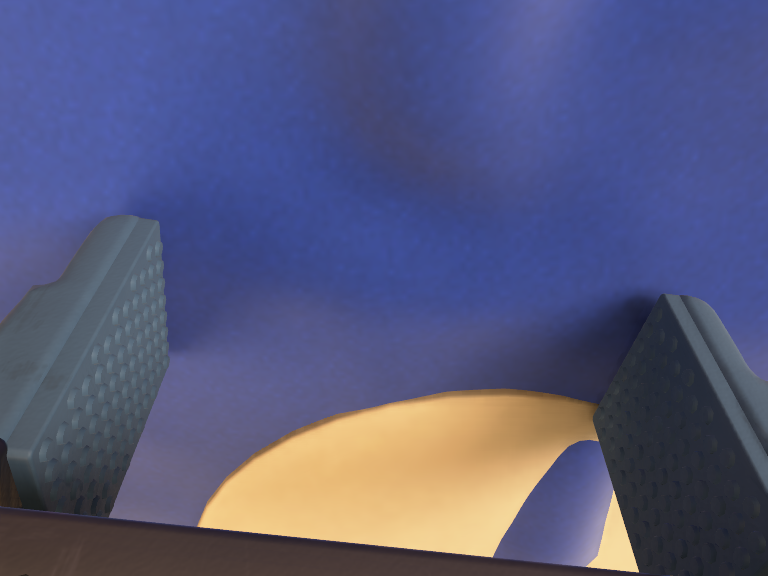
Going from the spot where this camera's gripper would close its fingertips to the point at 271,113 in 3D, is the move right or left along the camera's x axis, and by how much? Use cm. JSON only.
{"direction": "left", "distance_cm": 2.3}

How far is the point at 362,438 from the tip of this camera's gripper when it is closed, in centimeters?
3.5

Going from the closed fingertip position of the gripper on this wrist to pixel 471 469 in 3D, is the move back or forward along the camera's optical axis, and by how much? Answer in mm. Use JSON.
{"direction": "forward", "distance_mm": 27}

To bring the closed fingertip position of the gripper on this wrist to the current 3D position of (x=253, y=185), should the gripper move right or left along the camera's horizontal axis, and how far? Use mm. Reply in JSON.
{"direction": "left", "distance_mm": 28}

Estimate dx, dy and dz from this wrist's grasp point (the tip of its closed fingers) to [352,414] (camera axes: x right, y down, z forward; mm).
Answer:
(-11, 21, 18)

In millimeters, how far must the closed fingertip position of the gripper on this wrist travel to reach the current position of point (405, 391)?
20

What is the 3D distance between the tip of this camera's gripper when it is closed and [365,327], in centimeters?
0.8

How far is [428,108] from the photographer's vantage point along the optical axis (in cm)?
10.3

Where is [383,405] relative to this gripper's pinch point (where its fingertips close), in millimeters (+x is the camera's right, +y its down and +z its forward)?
(-4, 19, 16)

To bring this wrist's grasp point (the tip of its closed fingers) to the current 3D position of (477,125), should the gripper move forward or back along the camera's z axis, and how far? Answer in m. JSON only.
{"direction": "back", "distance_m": 0.025}

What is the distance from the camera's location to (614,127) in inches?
4.43

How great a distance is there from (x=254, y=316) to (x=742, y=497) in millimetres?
92

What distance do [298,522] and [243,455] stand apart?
27 millimetres

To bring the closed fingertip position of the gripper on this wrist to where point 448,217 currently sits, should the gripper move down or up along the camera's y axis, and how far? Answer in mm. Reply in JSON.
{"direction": "up", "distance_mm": 22}

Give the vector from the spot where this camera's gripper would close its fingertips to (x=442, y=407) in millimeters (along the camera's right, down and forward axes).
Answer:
(10, 19, 15)

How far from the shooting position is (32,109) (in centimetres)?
11.0

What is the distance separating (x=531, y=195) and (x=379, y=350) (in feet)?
0.149

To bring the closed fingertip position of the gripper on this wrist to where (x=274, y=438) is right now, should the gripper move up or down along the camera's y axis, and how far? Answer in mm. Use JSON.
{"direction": "down", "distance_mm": 29}

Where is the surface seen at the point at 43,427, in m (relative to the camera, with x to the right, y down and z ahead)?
(-0.041, 0.017, 0.078)

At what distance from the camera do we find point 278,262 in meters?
0.124
